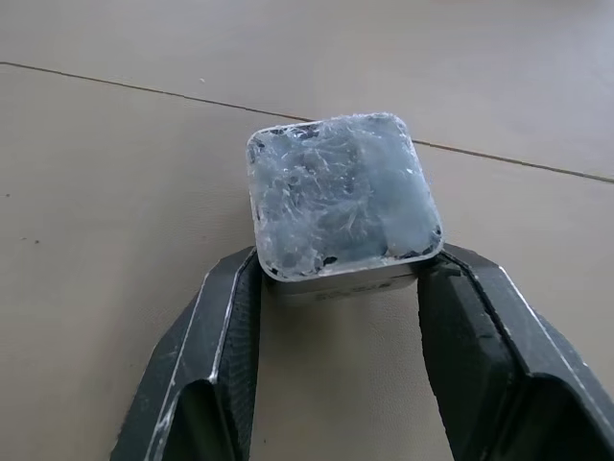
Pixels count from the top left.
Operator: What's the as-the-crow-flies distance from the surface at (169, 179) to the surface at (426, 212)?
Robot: ~7.9 centimetres
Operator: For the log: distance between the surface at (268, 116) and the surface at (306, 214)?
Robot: ~6.3 centimetres
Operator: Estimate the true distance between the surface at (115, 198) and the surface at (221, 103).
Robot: ~5.0 centimetres
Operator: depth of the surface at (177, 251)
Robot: ~10.9 centimetres
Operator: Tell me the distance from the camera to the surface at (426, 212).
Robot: ~8.7 centimetres
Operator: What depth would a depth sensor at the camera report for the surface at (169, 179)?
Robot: ~12.1 centimetres
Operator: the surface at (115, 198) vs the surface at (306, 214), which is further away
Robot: the surface at (115, 198)
